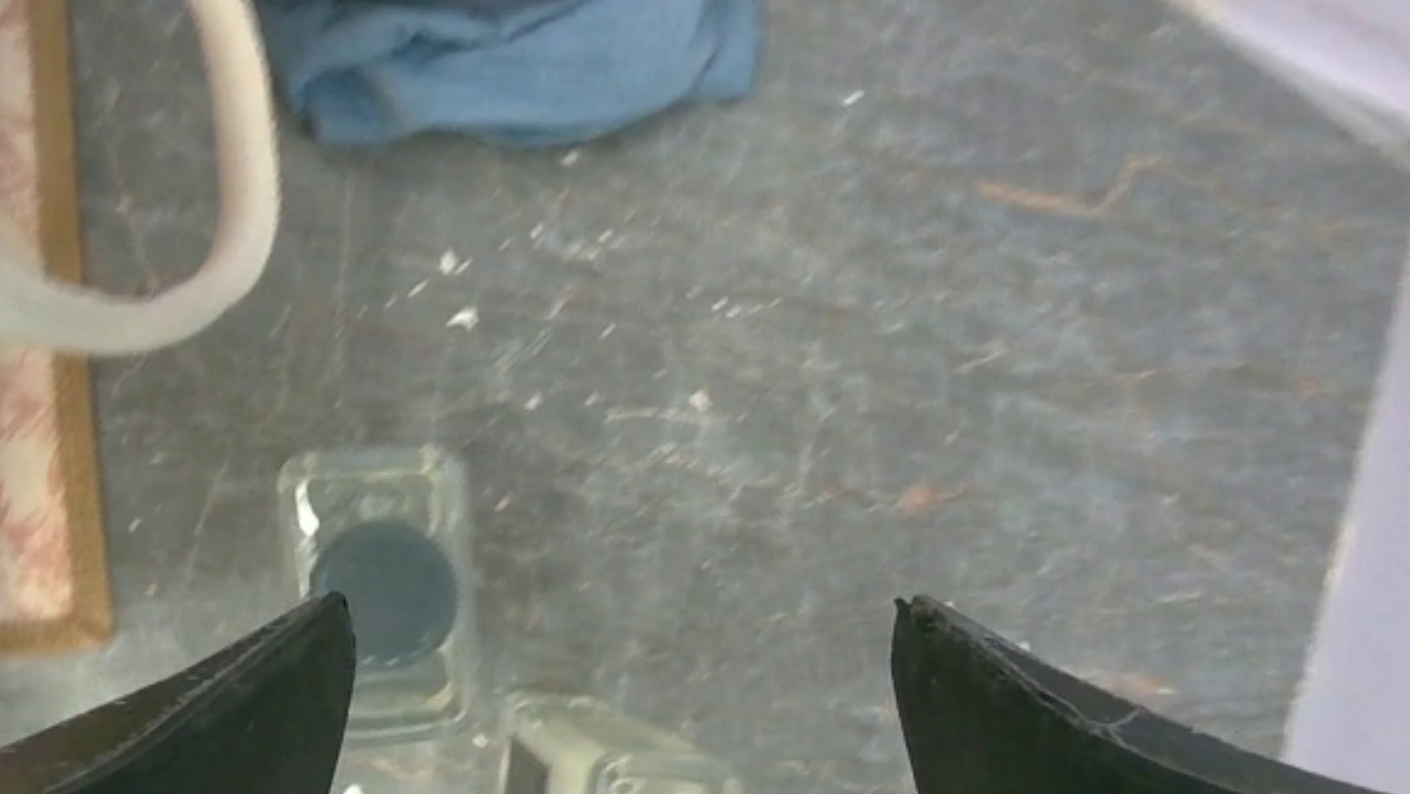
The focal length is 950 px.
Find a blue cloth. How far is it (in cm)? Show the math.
Position in the image: (661, 32)
Edges: (285, 98), (757, 13)
Apparent size = √((757 - 285)² + (98 - 13)²) = 480 px
True size ≈ 21.2 cm
Depth = focal length × true size / apparent size = 950 × 21.2 / 480 = 42.0 cm
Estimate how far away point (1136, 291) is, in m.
0.51
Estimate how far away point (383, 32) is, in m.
0.37
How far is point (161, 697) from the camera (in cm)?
10.3
